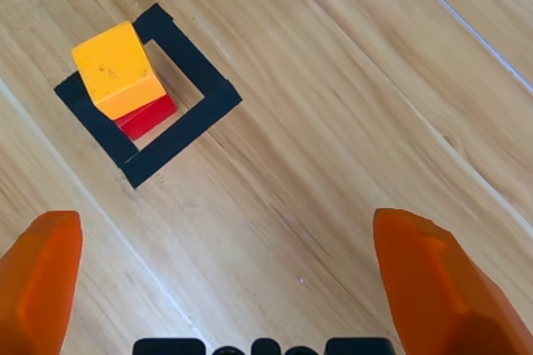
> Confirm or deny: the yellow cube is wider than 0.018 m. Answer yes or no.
yes
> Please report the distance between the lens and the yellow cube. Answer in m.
around 0.300 m
